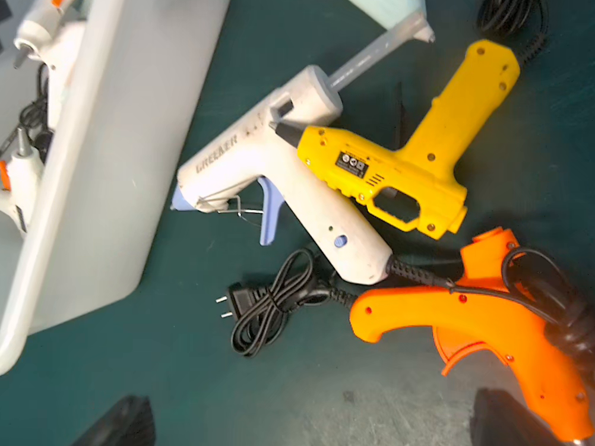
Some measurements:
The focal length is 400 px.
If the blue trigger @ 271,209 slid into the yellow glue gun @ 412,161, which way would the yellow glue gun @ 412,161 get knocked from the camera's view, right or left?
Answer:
Right
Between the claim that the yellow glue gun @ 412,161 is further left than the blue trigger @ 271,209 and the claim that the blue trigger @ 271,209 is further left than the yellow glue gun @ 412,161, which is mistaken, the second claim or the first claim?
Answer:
The first claim
